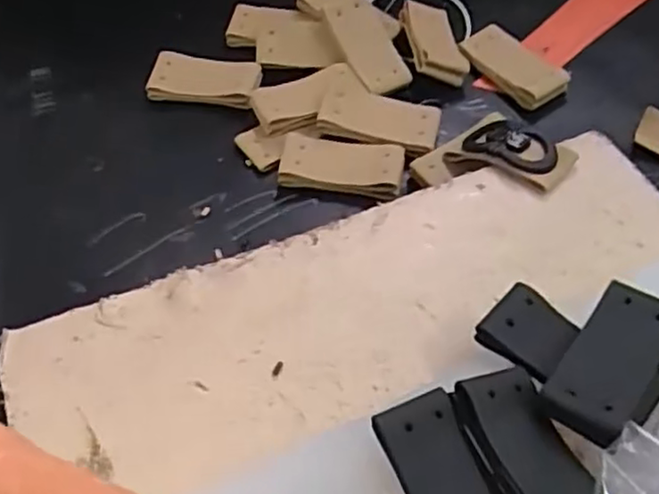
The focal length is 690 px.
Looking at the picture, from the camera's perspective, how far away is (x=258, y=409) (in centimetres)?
26.4

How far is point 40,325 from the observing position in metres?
0.288

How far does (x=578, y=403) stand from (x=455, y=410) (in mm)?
38

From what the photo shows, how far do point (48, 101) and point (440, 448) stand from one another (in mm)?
311

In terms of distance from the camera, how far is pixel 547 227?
0.314 meters

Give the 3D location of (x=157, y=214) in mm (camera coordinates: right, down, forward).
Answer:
(-89, -17, 353)

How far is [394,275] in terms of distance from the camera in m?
0.300

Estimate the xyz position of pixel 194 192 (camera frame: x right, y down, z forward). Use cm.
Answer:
(-7.1, -2.9, 36.0)

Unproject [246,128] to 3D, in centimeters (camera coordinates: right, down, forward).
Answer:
(-4.6, -6.6, 38.4)

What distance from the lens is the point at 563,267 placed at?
0.302 m

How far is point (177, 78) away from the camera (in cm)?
40.1

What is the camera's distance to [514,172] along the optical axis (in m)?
0.330

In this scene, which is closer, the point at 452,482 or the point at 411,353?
the point at 452,482

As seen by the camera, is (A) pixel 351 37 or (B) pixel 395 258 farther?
(A) pixel 351 37

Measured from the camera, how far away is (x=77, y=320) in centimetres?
28.8

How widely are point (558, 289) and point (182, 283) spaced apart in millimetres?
161

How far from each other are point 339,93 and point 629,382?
0.214 metres

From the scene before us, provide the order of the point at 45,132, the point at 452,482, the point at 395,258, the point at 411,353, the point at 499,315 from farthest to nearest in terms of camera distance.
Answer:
the point at 45,132 > the point at 395,258 > the point at 411,353 > the point at 499,315 > the point at 452,482

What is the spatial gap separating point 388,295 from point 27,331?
0.153 meters

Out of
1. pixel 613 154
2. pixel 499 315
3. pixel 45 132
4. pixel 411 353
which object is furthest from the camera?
pixel 45 132

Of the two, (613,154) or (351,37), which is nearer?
(613,154)

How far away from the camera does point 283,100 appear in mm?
383

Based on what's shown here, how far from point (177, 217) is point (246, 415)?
12.8 cm
